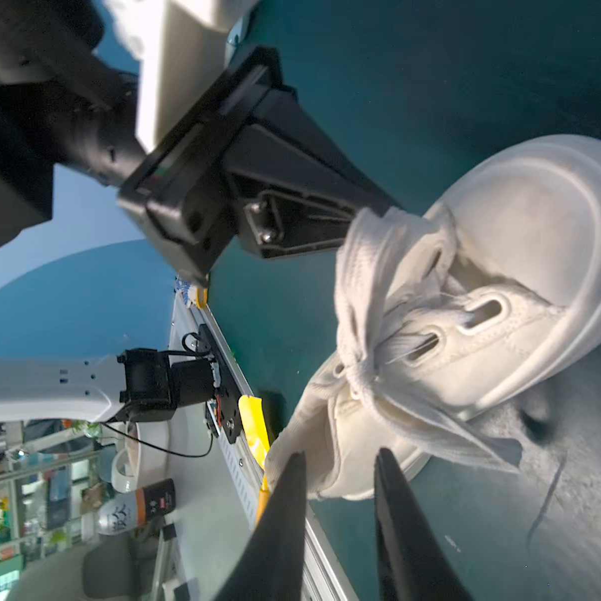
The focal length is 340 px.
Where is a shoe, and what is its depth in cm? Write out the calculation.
Pixel: (479, 293)
Edge pixels: (320, 498), (589, 138)
Size in the image = √((589 - 320)² + (498 - 138)²) = 449 px
Real size ≈ 20.6 cm
Depth = focal length · real size / size in the image = 340 · 20.6 / 449 = 15.6 cm
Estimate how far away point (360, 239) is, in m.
0.12
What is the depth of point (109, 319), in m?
0.72
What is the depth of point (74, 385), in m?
0.37
